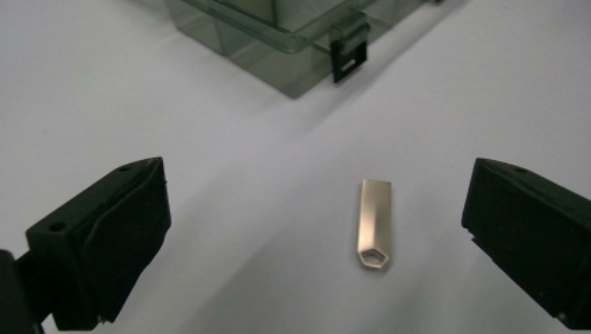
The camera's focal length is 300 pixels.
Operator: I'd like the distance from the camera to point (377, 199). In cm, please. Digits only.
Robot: 12.8
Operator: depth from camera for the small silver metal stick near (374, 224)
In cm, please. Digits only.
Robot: 12.0
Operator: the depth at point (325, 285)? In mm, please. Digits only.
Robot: 109
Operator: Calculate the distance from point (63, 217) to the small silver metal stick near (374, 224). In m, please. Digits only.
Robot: 0.100
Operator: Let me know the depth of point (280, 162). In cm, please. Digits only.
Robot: 14.4
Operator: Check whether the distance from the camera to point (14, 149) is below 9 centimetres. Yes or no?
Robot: No
